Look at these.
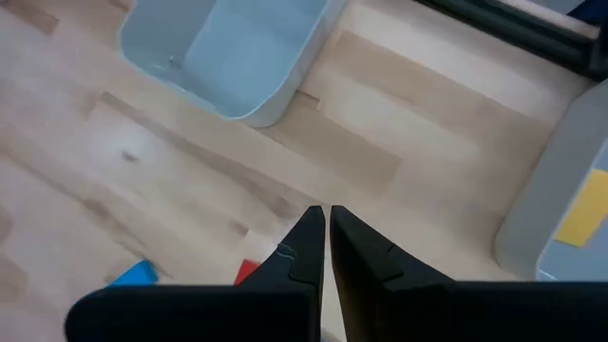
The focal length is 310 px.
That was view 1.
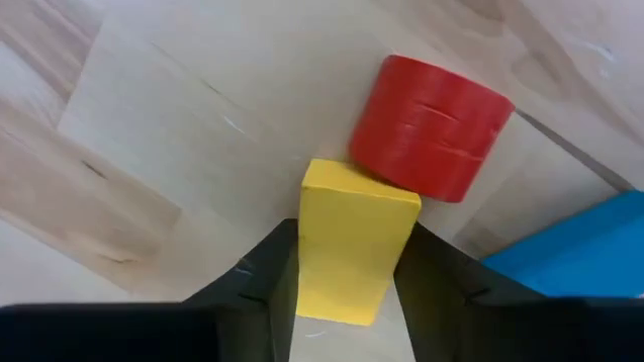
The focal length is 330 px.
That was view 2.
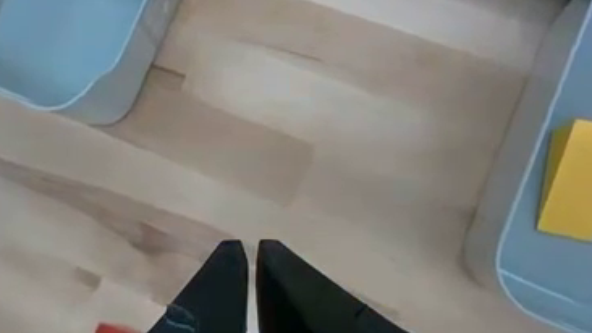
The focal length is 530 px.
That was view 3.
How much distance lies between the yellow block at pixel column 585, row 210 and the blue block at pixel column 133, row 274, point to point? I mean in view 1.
roughly 40.7 cm

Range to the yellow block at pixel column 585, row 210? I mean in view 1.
About 24.5 cm.

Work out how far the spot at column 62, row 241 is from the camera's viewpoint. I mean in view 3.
33.1 cm from the camera.

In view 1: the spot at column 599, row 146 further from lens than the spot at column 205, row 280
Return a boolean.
False

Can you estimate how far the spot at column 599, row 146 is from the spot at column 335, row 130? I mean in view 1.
Approximately 19.1 cm.

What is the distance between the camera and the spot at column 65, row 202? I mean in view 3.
Estimated at 33.5 cm.

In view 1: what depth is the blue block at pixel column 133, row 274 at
Roughly 30.5 cm from the viewpoint.

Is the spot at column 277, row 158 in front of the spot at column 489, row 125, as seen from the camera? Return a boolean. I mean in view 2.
False

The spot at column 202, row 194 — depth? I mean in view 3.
About 33.4 cm from the camera.

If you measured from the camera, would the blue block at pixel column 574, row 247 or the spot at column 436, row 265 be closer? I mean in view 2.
The closer one is the spot at column 436, row 265.

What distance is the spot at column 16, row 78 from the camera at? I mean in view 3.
The camera is 34.5 cm from the spot at column 16, row 78.

